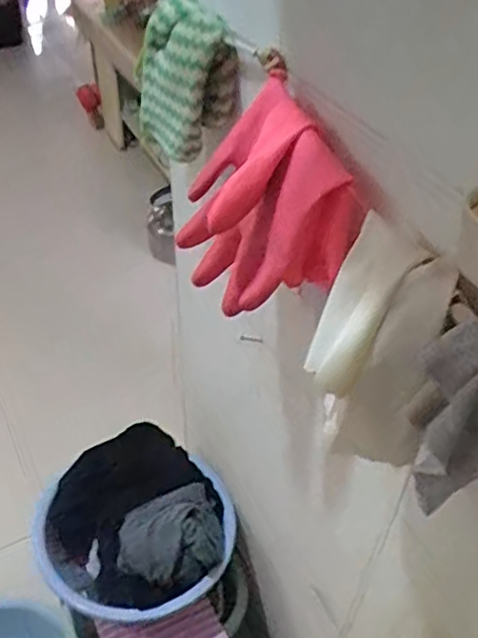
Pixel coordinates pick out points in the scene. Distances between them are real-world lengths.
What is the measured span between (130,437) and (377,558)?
554 millimetres

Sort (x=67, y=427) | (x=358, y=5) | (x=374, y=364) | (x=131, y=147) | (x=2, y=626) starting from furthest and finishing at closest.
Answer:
(x=131, y=147) > (x=67, y=427) > (x=2, y=626) > (x=358, y=5) > (x=374, y=364)

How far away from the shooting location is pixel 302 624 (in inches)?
40.41

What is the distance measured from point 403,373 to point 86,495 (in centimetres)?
75.7

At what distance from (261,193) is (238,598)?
31.94 inches

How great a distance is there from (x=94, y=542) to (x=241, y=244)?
2.172 ft

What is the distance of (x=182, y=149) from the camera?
24.75 inches

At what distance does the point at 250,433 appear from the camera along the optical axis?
1.10m

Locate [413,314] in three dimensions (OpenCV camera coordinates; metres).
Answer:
(0.105, -0.003, 0.380)

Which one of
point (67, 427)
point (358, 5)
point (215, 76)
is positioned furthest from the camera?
point (67, 427)

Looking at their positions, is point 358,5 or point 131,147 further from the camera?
point 131,147

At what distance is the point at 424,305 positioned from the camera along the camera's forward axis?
0.38m

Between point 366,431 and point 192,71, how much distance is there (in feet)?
1.19

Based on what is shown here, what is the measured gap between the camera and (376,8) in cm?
44.9

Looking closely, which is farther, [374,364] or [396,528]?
[396,528]

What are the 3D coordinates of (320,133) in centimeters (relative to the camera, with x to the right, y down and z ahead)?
(6.1, -14.0, 47.1)

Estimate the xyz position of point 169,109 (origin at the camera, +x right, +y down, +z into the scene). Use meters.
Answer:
(-0.069, -0.207, 0.616)

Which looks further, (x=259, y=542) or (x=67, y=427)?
(x=67, y=427)

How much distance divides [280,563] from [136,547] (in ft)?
0.86

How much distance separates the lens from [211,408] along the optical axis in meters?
1.15

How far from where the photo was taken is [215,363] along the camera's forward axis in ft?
3.69

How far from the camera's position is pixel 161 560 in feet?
3.00

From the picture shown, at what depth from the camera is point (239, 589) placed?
3.509ft
